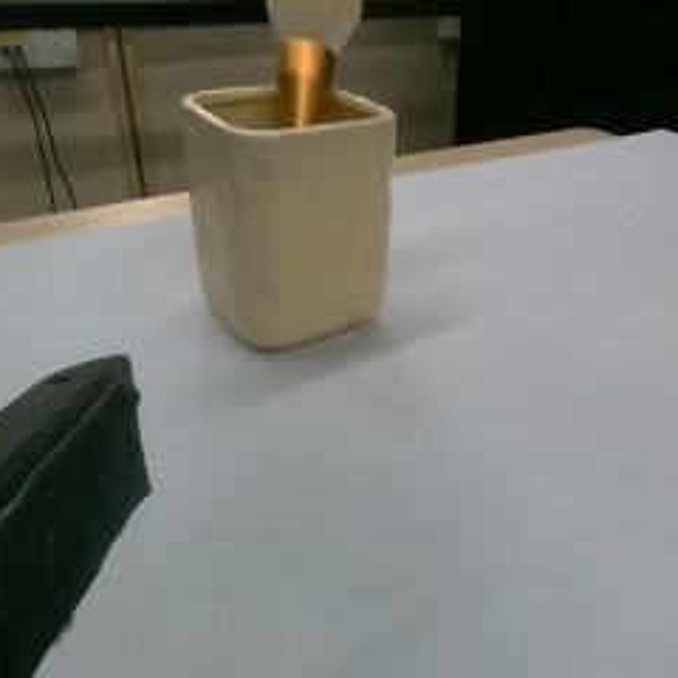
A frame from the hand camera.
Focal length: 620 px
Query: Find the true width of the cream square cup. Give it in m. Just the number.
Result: 0.094
